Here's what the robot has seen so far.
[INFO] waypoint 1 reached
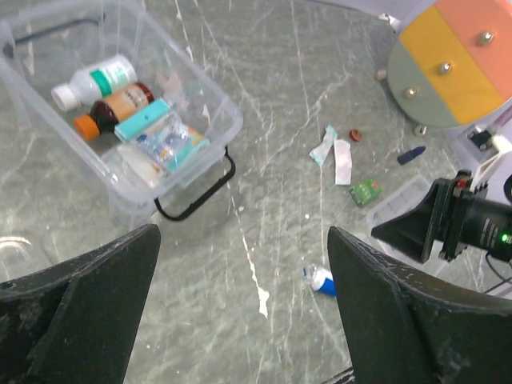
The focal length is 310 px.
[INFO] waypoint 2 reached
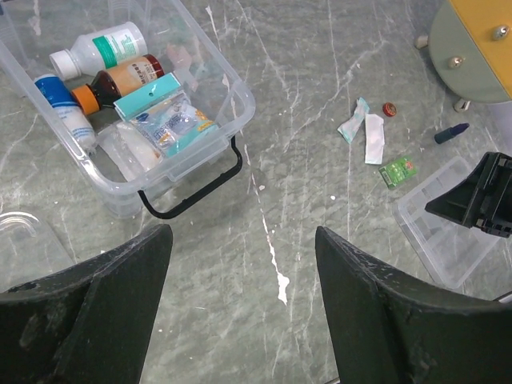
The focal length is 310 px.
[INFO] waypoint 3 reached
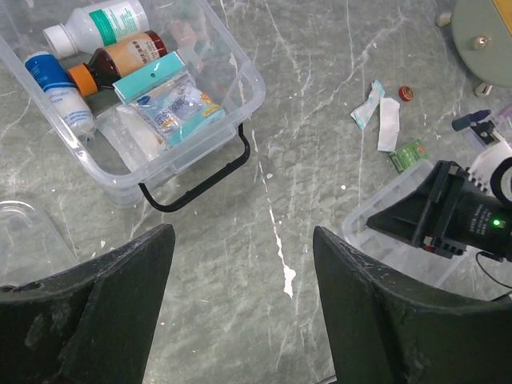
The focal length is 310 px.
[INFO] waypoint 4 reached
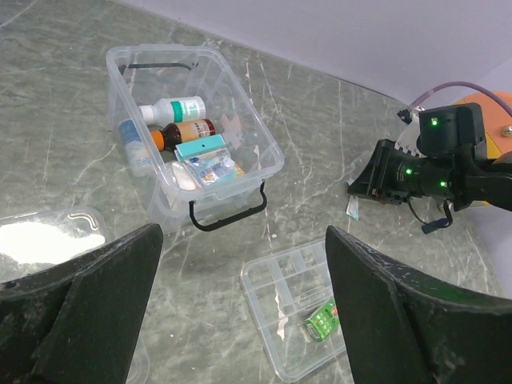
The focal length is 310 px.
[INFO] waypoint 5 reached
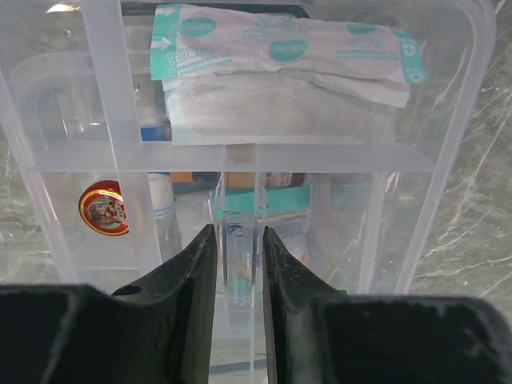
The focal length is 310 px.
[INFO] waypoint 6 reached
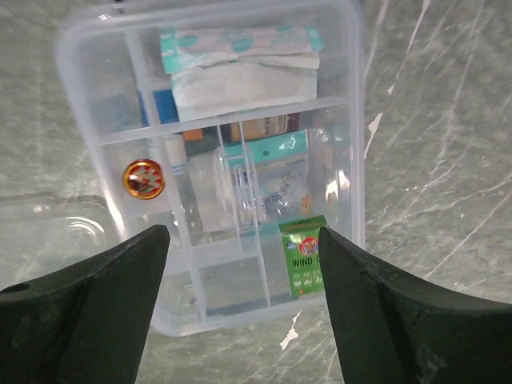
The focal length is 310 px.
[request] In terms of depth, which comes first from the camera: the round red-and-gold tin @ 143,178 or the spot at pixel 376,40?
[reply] round red-and-gold tin @ 143,178
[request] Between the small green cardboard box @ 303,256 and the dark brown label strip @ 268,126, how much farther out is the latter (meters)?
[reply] 0.044
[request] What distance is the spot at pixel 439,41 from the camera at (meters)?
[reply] 0.305
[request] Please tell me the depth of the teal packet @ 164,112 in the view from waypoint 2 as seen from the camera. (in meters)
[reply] 0.351
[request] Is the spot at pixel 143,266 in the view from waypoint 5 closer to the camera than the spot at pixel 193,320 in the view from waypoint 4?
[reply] yes
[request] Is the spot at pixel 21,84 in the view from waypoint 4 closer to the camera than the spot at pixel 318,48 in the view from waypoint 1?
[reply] yes
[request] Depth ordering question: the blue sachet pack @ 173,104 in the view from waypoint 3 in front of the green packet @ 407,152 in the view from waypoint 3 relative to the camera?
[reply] yes
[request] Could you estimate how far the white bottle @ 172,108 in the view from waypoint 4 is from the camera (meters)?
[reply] 0.470
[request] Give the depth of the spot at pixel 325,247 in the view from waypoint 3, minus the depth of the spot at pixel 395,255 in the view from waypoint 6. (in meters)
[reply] -0.278
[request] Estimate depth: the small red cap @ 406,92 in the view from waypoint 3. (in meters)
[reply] 0.516
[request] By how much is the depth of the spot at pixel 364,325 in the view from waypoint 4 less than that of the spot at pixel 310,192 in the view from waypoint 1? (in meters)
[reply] 0.421
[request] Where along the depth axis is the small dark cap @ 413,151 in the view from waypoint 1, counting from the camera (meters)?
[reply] 0.614
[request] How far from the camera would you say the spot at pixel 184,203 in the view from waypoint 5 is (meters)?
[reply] 0.277
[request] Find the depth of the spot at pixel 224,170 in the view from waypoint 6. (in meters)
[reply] 0.318
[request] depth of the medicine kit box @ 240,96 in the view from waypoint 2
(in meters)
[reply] 0.302
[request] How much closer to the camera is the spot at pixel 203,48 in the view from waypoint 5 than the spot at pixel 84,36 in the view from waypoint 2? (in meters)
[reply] 0.229
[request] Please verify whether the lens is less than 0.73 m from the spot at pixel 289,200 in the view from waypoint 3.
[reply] yes
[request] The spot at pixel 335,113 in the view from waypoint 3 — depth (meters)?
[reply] 0.459
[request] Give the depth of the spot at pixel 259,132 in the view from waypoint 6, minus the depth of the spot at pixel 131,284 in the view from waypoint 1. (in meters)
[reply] 0.149
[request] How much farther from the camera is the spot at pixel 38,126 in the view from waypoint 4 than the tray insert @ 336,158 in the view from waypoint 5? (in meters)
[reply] 0.275
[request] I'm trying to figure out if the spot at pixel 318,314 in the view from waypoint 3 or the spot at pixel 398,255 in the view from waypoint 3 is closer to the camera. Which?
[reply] spot at pixel 318,314 in the view from waypoint 3
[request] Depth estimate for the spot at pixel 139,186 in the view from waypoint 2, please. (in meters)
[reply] 0.247
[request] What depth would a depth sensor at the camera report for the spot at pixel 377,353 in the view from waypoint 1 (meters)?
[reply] 0.088
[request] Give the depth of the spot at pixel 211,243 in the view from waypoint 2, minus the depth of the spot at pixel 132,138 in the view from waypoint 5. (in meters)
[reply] 0.238
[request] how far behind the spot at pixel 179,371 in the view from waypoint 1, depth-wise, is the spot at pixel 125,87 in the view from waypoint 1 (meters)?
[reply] 0.054
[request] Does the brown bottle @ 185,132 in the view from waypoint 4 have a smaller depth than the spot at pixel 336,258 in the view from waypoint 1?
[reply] no
